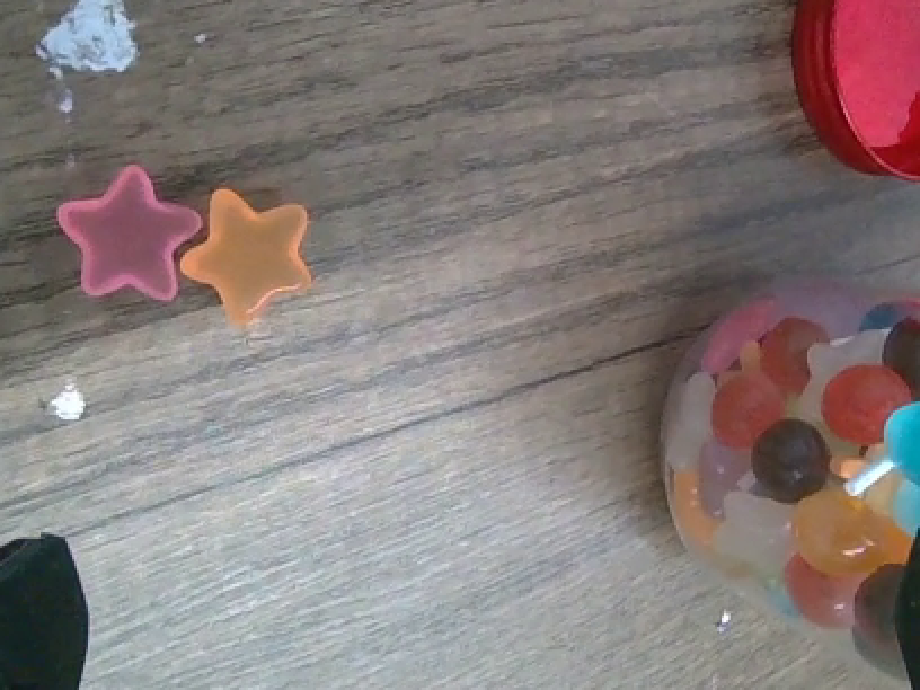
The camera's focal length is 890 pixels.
Would translating the gripper in the image's +x direction increase its horizontal distance from the jar? (Y/N)

N

Would the gripper be moving away from the red lid if it traveled left? (Y/N)

Y

To drag the jar across to the red lid, does it go up or down in the image?

up

Is it true that advancing the gripper 9 centimeters would make its fingertips overshoot the jar? (Y/N)

Y

Hey, if I nudge the gripper 7 centimeters forward, are the fingertips going to end up past the red lid? (Y/N)

N

